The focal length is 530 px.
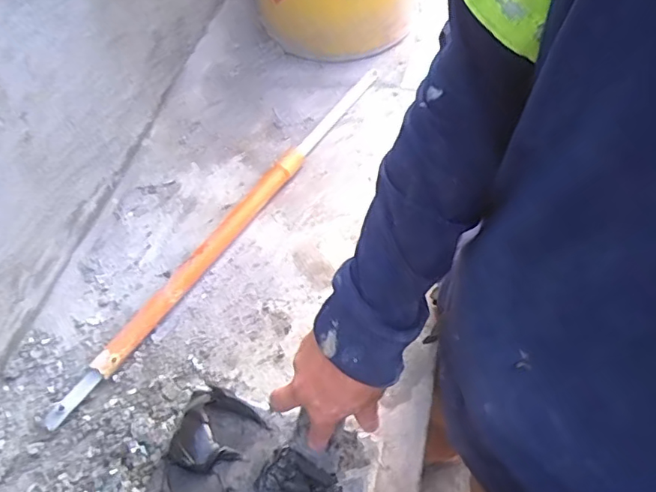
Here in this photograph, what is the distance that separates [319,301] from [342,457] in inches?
7.28

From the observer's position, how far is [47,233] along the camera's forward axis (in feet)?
2.00

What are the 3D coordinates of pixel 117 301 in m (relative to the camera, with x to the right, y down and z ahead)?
(-0.254, 0.066, 0.641)

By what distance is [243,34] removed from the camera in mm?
882

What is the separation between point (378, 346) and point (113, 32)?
0.54 meters

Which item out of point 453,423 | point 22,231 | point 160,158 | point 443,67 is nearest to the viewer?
point 443,67

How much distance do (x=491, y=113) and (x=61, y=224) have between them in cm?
51.2

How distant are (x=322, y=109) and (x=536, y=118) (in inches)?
21.51

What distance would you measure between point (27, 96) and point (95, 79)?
0.11 m

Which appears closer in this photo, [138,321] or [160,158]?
[138,321]

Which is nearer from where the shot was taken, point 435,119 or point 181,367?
point 435,119

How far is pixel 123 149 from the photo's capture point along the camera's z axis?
2.366 ft

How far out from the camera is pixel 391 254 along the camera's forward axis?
38.0cm

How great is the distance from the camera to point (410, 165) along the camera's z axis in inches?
14.90

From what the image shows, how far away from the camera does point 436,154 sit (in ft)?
1.20

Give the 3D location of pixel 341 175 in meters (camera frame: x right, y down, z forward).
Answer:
(0.018, -0.096, 0.726)

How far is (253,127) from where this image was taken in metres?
0.79

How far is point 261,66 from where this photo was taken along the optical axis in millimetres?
865

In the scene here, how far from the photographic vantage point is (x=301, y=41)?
836 millimetres

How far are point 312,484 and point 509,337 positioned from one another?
0.26 m

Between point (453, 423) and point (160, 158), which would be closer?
point (453, 423)

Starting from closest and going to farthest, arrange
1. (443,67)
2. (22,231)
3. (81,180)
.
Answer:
(443,67)
(22,231)
(81,180)

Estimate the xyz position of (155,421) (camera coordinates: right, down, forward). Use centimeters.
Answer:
(-17.7, 18.0, 54.7)
